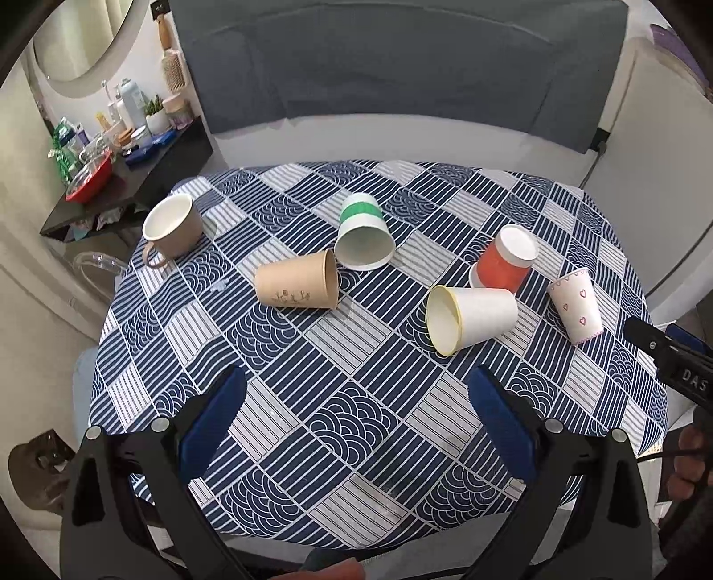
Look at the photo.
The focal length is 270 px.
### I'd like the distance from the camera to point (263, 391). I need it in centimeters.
Approximately 27.4cm

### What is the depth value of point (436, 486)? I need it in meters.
Approximately 0.218m

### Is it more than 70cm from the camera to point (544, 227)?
No

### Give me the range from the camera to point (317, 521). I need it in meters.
Approximately 0.201m

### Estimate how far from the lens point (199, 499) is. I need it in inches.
Approximately 8.0in

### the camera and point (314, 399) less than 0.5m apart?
Yes

